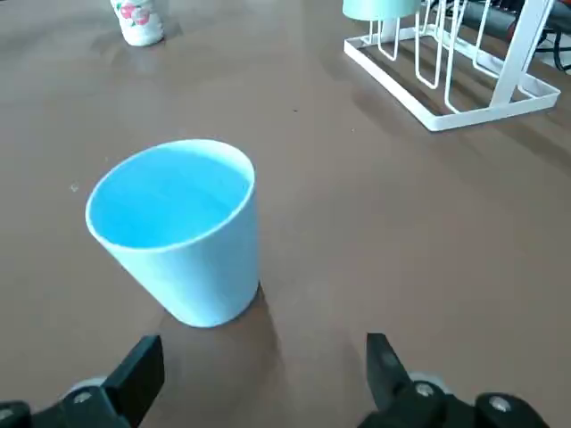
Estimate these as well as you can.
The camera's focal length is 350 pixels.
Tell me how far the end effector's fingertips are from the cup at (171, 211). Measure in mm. 96 mm
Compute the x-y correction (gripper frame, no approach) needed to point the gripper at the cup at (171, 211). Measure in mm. 60 mm left and 51 mm up
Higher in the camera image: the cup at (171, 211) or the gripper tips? the cup at (171, 211)
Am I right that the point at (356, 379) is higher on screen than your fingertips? no
